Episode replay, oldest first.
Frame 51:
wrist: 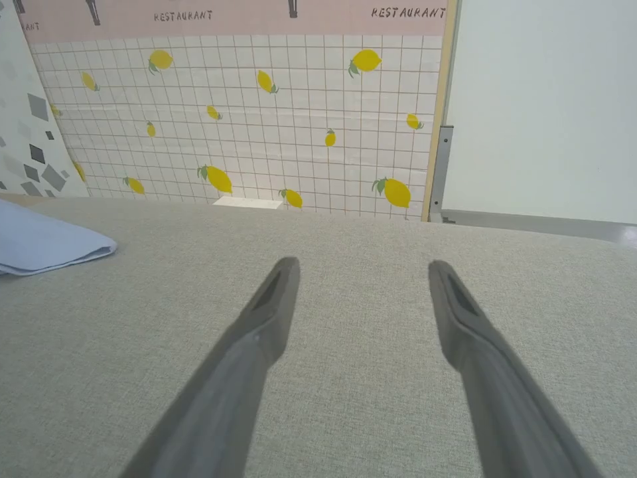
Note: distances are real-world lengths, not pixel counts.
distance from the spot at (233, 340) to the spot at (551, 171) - 1.193 m
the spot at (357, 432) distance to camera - 0.225 m
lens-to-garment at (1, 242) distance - 0.402 m
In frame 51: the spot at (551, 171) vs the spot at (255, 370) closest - the spot at (255, 370)
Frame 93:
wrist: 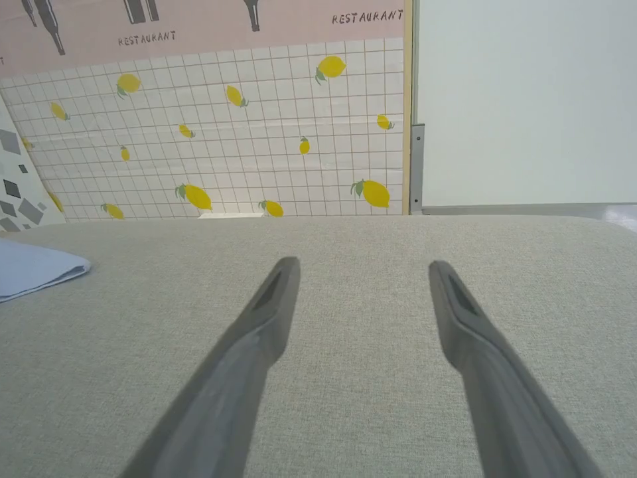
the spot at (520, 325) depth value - 0.270 m
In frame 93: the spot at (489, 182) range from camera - 1.061 m
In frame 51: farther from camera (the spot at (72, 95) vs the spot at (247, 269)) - the spot at (72, 95)
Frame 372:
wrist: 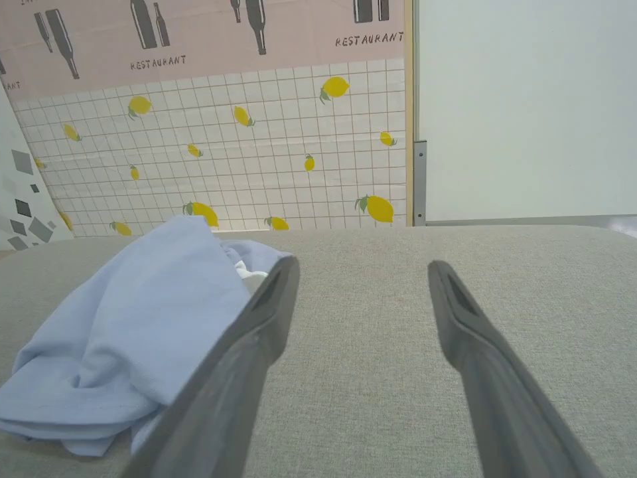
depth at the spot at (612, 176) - 0.955 m
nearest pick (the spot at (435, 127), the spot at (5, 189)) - the spot at (435, 127)
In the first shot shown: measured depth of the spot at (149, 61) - 0.976 m
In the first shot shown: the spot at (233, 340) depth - 0.077 m
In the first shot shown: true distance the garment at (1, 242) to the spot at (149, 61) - 0.779 m
